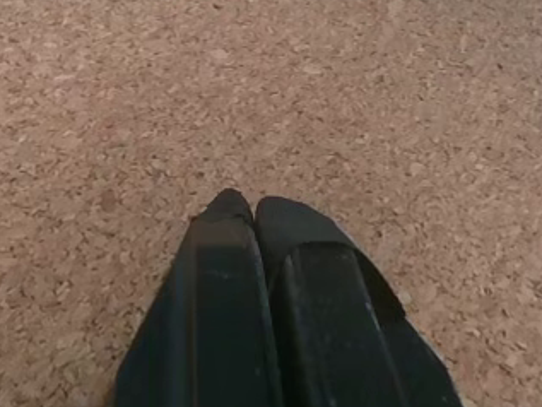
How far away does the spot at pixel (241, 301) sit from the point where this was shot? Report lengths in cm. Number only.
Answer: 7.4
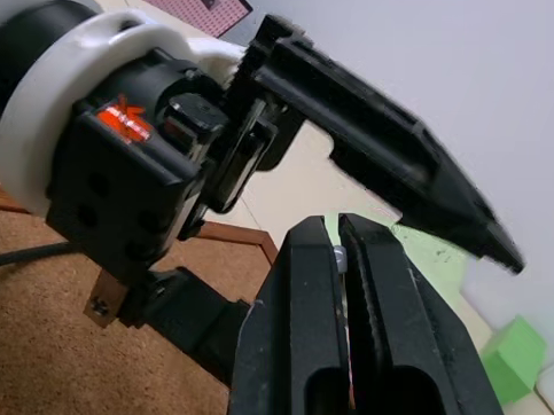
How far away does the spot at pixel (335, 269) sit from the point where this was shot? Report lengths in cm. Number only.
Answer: 7.3
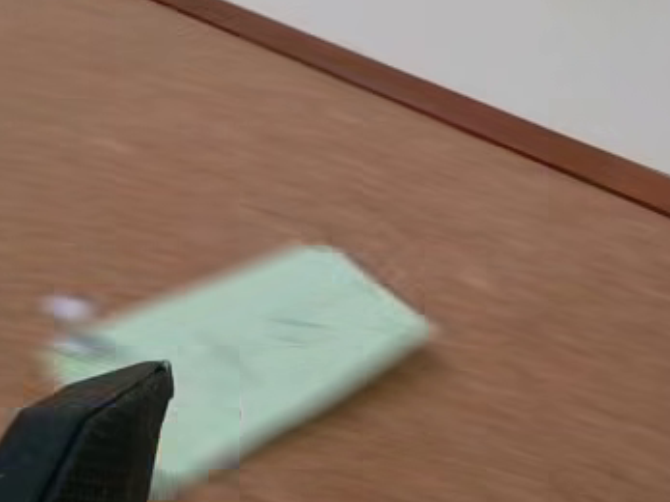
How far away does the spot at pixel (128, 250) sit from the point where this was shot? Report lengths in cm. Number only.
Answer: 20.4
